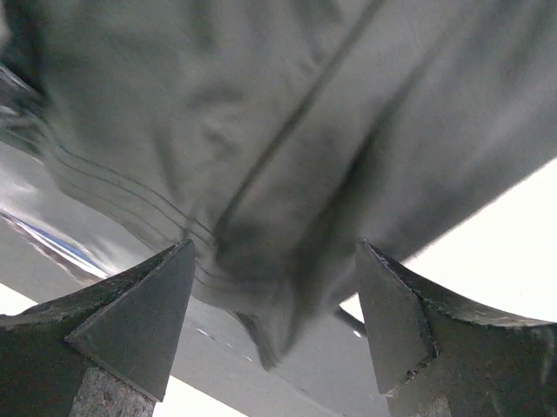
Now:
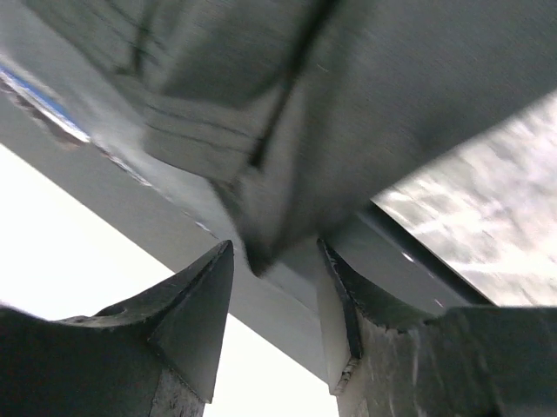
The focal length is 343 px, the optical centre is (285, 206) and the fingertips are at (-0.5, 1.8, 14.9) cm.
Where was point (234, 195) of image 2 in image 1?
[252, 317]
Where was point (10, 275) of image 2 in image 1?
out of view
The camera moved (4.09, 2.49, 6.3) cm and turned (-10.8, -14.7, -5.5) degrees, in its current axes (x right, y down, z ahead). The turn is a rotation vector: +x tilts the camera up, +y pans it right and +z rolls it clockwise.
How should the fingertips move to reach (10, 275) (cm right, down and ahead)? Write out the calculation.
Match in image 1: out of view, so can't triangulate
Estimated depth ≈ 28.3 cm
Right of the camera ≈ -23.1 cm
Down from the camera ≈ 5.8 cm
From the fingertips = (right, down, depth) - fingertips = (-23.1, 5.8, 28.3) - (-0.5, 1.8, 14.9) = (-22.6, 4.0, 13.4) cm
Between the fingers? no
